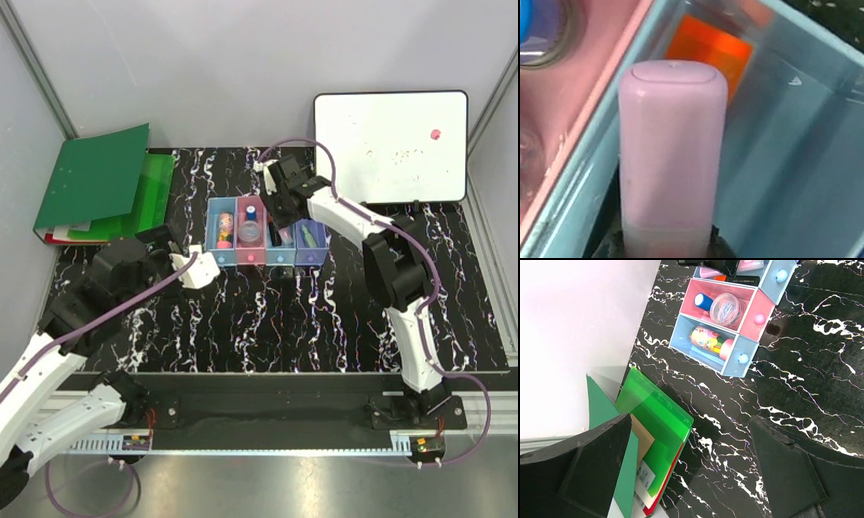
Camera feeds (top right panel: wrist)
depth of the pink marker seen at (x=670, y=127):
110 millimetres
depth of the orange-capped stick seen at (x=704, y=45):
165 millimetres
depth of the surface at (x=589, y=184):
185 millimetres
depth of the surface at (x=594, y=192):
186 millimetres
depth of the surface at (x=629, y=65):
113 millimetres
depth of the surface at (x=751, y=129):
186 millimetres
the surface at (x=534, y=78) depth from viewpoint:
180 millimetres
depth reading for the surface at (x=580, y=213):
187 millimetres
